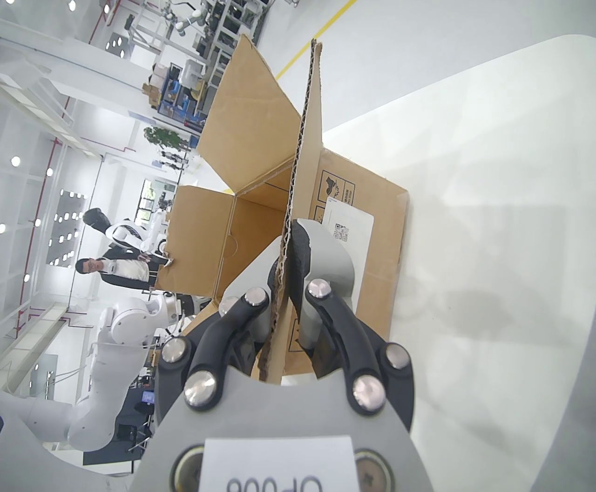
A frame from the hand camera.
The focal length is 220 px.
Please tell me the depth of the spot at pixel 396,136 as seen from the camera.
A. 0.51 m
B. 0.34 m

B.

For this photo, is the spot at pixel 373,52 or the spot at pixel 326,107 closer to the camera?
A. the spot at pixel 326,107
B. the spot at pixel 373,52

B.

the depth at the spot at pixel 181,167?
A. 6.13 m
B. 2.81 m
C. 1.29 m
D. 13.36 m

A.

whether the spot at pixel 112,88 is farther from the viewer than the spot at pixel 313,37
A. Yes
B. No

A.

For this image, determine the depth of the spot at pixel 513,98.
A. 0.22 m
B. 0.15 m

A.

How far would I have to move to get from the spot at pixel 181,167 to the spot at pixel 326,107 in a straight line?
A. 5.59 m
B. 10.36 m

A.

